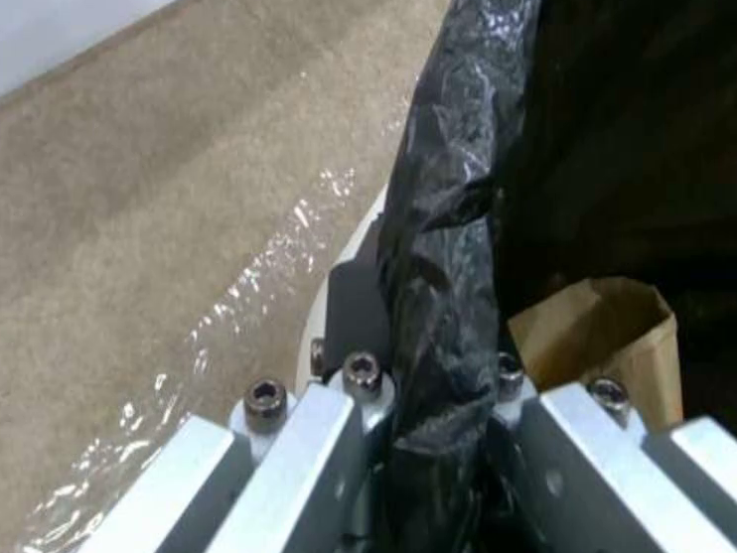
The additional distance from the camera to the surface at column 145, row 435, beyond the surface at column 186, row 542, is 0.322 m.
